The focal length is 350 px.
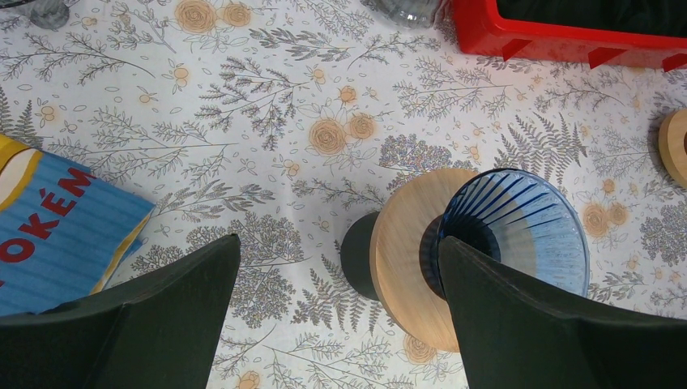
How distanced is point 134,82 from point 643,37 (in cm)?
57.0

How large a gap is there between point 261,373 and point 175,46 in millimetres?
325

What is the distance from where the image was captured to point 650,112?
0.509 meters

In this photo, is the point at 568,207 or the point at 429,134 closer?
the point at 568,207

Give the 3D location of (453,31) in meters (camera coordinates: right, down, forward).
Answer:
(0.136, -0.211, 0.436)

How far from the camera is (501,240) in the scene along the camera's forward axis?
23.2 cm

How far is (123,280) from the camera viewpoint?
0.983ft

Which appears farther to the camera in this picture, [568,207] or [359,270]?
[359,270]

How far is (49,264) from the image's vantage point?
263mm

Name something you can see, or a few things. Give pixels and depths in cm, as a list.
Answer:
- dripper (518, 225): 21.9 cm

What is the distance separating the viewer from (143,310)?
0.258 feet

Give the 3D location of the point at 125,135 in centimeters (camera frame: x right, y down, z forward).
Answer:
(-20.3, -5.8, 31.8)

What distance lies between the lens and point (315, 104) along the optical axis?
1.221ft

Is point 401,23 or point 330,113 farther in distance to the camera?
point 401,23

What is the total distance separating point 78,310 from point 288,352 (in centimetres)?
28.3

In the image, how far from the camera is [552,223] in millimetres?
202

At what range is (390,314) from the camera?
0.708ft
